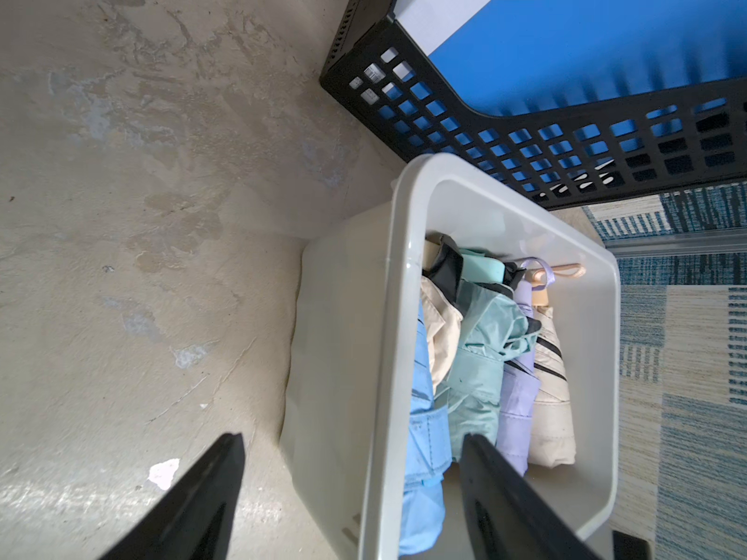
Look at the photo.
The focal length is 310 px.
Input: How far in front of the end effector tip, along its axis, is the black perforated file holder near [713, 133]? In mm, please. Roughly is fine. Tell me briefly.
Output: About 166 millimetres along the axis.
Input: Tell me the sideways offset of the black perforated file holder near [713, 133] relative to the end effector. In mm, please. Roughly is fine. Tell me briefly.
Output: 244 millimetres right, more or less.
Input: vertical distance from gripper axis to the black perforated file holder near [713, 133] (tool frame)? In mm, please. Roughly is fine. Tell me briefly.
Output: Around 71 millimetres up, I think.
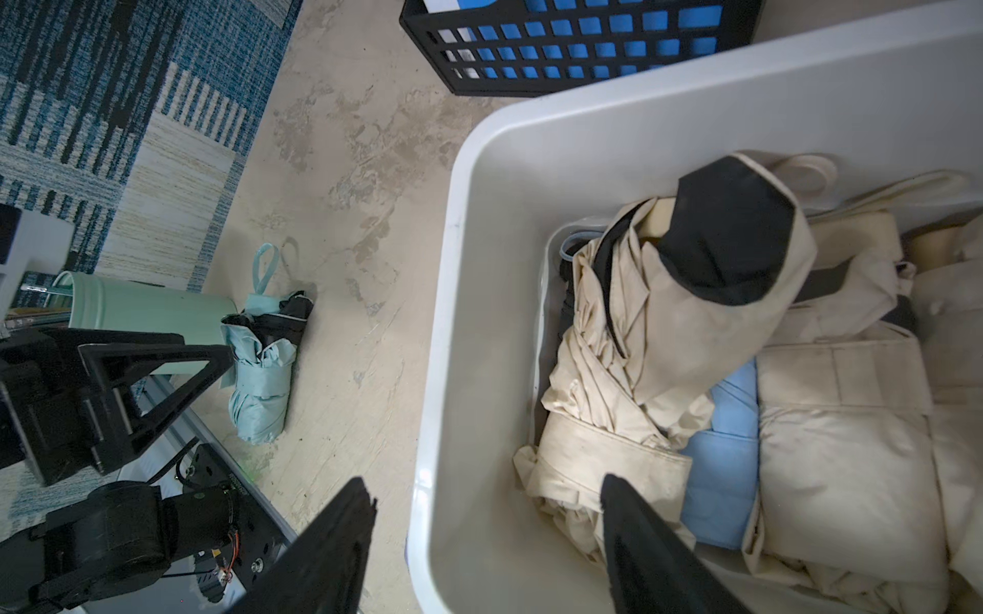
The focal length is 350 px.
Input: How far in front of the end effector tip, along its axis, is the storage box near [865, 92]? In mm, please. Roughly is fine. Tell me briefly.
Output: About 77 millimetres along the axis.
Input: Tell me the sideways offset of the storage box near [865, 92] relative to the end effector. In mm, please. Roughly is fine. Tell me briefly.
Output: 132 millimetres right, more or less.
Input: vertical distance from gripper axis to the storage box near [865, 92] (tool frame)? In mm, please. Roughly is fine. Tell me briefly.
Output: Around 96 millimetres up, I think.
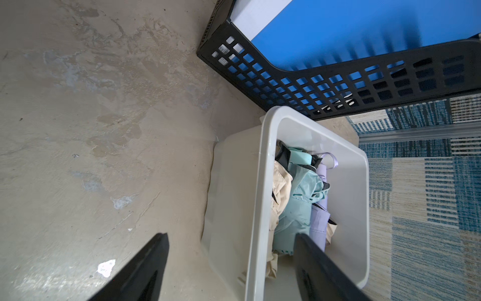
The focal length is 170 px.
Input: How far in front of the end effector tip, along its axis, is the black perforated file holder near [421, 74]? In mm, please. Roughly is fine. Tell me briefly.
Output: About 160 millimetres along the axis.
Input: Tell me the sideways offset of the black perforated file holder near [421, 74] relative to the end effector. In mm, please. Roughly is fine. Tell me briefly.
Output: 235 millimetres right, more or less.
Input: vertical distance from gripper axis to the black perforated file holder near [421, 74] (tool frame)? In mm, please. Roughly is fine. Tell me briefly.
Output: Around 68 millimetres up, I think.
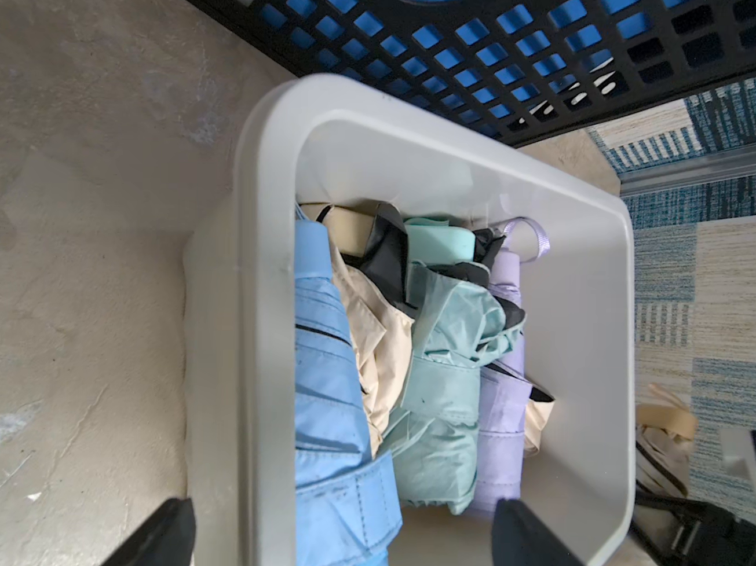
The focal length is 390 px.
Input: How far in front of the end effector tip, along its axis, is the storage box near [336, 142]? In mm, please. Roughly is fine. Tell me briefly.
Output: About 75 millimetres along the axis.
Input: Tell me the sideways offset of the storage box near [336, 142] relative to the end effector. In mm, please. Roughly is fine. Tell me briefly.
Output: 4 millimetres left, more or less.
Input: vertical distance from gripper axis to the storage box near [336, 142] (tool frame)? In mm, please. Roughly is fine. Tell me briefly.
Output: Around 73 millimetres up, I think.
